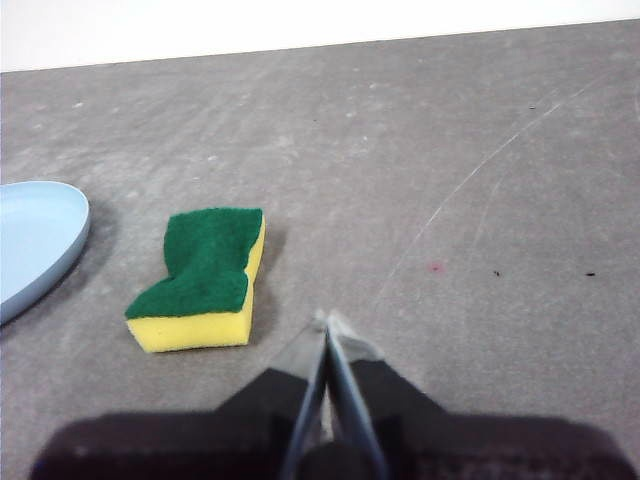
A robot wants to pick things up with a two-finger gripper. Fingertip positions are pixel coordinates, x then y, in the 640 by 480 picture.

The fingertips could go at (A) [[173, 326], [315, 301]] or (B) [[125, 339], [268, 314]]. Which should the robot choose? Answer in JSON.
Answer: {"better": "B", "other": "finger_hits_object"}

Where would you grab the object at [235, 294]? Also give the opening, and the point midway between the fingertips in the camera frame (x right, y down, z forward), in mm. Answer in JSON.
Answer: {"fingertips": [[146, 278], [274, 274]], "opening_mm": 90, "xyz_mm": [-79, 25, 302]}

